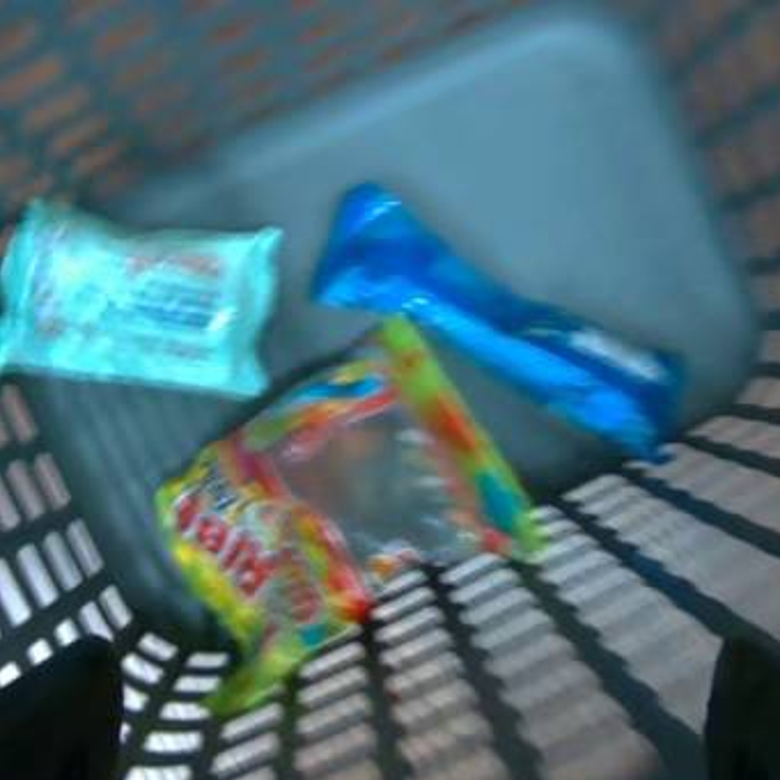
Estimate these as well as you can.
**does the gripper's pointing line pass within 0.03 meters of the blue packet at pixel x=505, y=345**
No

**Tell me how far into the scene the blue packet at pixel x=505, y=345 sits, measured from the camera. A rough figure will do.**
0.36 meters

**How far does the yellow-edged packet at pixel x=333, y=496 sit to either side of the jaws? A rough figure will do.**
Left: 0.03 meters

**lateral offset of the teal packet at pixel x=129, y=292 from the gripper fingers? A rough figure will do.**
Left: 0.13 meters

**How far does the TCP still need to travel forward to reach the level of the yellow-edged packet at pixel x=333, y=496? A rough figure will do.**
0.23 meters

